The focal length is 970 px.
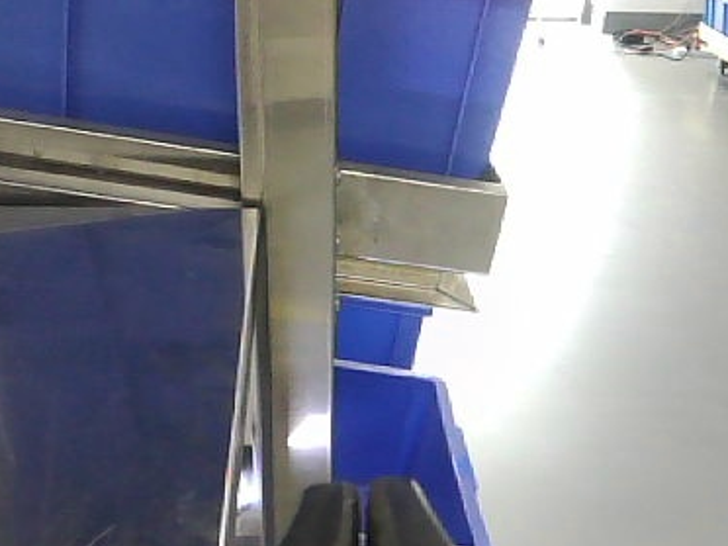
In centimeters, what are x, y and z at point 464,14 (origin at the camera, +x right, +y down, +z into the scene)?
(7.3, -18.8, 71.4)

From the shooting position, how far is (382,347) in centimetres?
137.4

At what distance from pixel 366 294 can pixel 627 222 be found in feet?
7.26

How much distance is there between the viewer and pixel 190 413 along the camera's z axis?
431mm

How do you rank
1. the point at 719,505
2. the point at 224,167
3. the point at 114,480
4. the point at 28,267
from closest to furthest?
1. the point at 114,480
2. the point at 28,267
3. the point at 224,167
4. the point at 719,505

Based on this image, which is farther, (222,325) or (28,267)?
(28,267)

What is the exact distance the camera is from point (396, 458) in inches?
51.14

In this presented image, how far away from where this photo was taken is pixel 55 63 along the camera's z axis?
719 mm

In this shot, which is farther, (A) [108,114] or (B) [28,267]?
(A) [108,114]

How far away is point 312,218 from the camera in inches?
26.37

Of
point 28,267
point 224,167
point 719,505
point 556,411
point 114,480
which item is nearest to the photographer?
point 114,480

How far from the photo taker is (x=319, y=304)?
2.289 feet

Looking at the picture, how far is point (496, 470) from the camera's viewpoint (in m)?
1.72

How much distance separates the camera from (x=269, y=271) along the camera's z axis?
68.6cm

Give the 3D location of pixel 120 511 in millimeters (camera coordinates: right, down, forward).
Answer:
(-93, 91, 366)

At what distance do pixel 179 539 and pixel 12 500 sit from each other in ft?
0.23

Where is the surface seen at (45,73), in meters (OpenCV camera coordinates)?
(-0.234, -0.147, 0.722)

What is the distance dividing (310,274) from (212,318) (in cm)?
17.8

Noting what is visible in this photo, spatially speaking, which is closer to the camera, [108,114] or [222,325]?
[222,325]

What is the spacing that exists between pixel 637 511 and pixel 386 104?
3.666 feet

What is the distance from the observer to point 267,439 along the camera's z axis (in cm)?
73.7

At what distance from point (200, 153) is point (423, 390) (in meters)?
0.65

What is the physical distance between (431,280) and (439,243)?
4.7 centimetres
